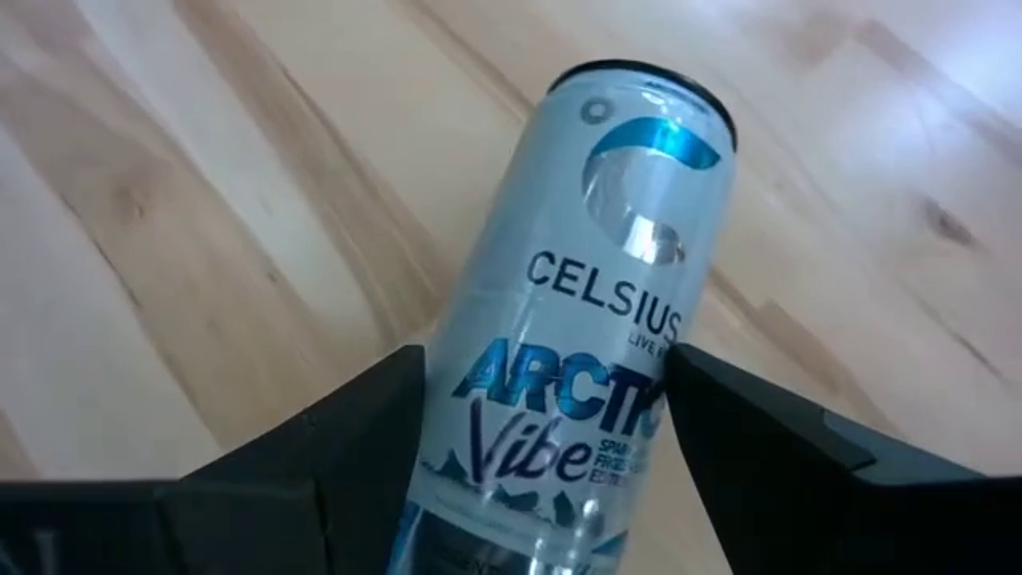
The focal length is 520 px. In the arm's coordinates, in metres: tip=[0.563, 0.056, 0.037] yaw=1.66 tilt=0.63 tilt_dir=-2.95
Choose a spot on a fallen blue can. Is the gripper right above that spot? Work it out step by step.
Fallen blue can: pixel (591, 304)
Spot straight below the gripper: (558, 371)
Offset right in the picture ≈ 0.007 m
Offset up in the picture ≈ 0.010 m
Picture right, in the arm's axes = (cos(yaw), sin(yaw)) = (cos(1.66), sin(1.66)) = (-0.089, 0.996)
Picture up, in the arm's axes = (-sin(yaw), cos(yaw)) = (-0.996, -0.089)
Move = offset right × picture right + offset up × picture up = 0.007 × (-0.089, 0.996) + 0.010 × (-0.996, -0.089) = (-0.011, 0.006) m
Target = tip + move = (0.563, 0.056) + (-0.011, 0.006) = (0.552, 0.062) m
Length of the move = √((-0.011)² + 0.006²) = 0.013 m
Lined up (within 0.02 m)? 0.013 < 0.02, so yes
